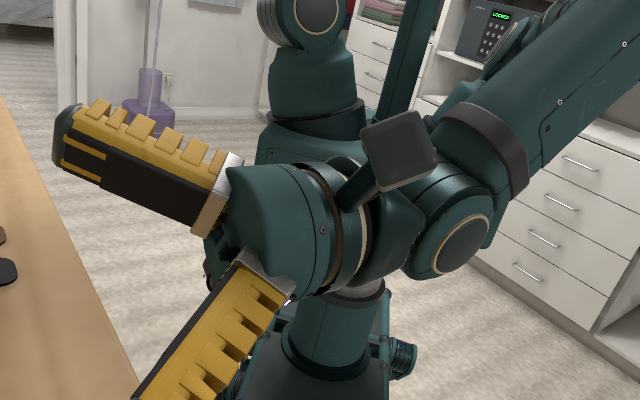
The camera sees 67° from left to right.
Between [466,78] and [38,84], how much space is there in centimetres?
304.9

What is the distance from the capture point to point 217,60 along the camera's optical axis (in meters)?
3.515

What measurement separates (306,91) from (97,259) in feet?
5.043

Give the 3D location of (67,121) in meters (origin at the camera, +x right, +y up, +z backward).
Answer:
(-0.107, 0.033, -0.205)

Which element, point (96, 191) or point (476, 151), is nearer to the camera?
point (476, 151)

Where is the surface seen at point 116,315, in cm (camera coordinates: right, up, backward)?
(-70.6, -40.1, -167.5)

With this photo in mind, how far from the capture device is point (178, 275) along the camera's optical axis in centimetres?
194.2

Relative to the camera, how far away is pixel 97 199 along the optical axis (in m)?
2.326

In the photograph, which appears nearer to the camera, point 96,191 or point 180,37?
point 96,191

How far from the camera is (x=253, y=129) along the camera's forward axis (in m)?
3.710

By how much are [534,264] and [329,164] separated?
7.086 feet

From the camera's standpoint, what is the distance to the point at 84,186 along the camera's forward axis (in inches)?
94.84

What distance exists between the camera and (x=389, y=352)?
1.180 metres

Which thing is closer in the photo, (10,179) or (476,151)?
(476,151)

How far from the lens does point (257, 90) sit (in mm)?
3839

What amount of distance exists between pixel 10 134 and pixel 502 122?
819mm

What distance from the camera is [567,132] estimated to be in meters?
0.296

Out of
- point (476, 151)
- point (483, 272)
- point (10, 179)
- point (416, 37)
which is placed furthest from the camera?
point (483, 272)

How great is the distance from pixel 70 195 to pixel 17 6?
3016mm

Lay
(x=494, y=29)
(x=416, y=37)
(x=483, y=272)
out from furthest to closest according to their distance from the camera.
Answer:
(x=483, y=272), (x=494, y=29), (x=416, y=37)

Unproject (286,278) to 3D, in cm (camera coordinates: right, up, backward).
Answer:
(-1.4, -3.4, -20.8)

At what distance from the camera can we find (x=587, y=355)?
2045 millimetres

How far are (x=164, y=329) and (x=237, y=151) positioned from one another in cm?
175.9
